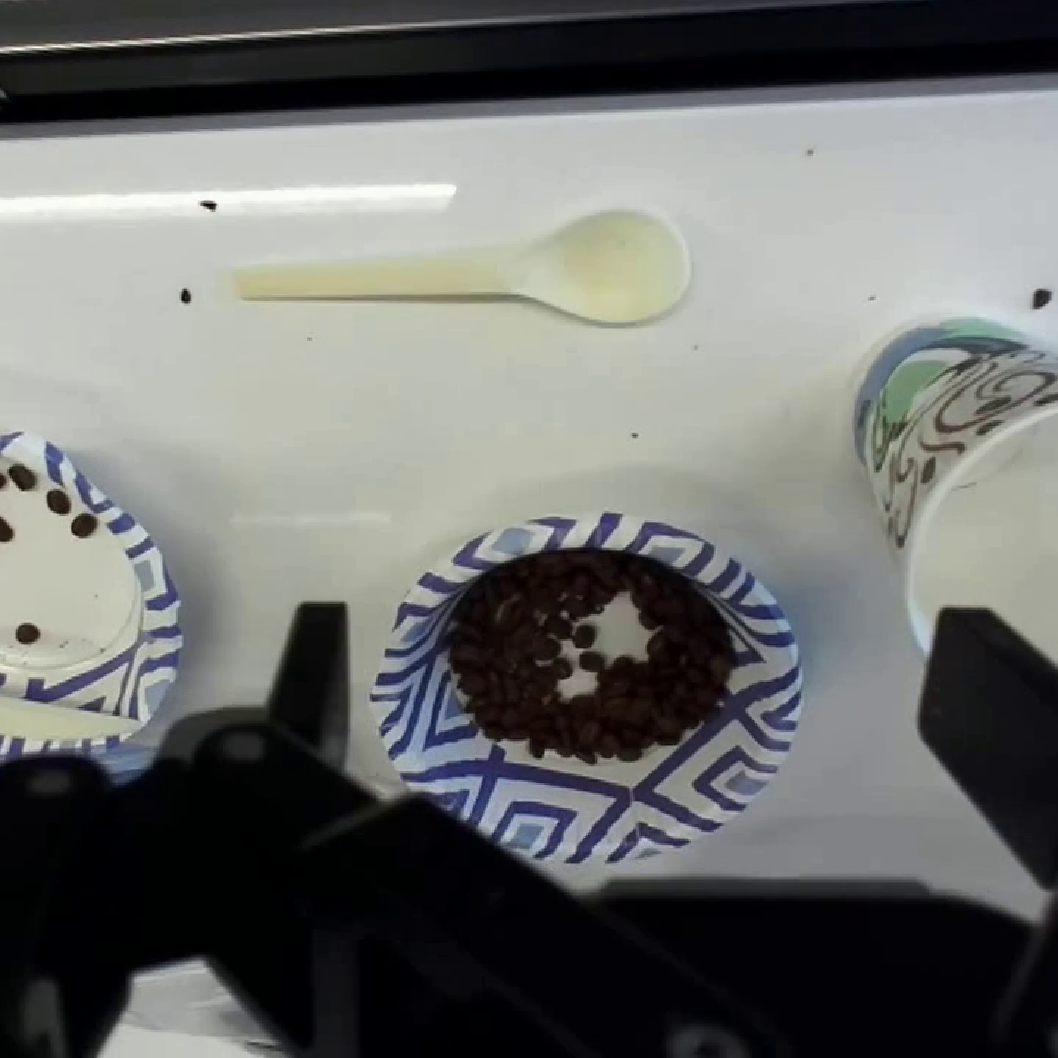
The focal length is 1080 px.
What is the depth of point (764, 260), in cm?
34.1
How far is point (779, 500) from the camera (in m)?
0.38
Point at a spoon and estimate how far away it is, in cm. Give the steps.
Position in the image: (603, 269)
Opposite edges: (246, 267), (689, 267)
Apparent size = 689 − 246 = 443 px
Real size ≈ 14.5 cm
Distance = focal length × real size / apparent size = 1080 × 14.5 / 443 = 35.3 cm
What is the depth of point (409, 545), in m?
0.40
